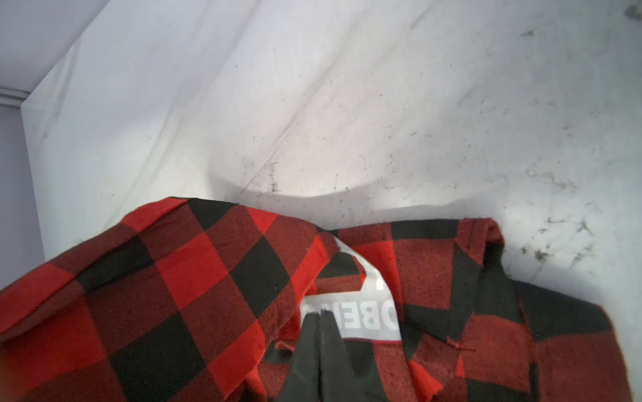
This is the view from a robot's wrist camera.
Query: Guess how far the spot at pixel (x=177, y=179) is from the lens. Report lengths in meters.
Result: Maybe 0.251m.
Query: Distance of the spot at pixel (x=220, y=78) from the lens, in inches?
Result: 8.4in or so.
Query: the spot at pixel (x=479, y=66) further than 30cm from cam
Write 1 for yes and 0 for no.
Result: 0
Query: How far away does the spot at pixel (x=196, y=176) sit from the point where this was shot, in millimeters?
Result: Looks like 237mm.
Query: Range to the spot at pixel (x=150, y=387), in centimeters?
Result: 11.0cm or so.
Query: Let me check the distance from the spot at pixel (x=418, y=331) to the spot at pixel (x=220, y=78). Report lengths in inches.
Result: roughly 9.7in
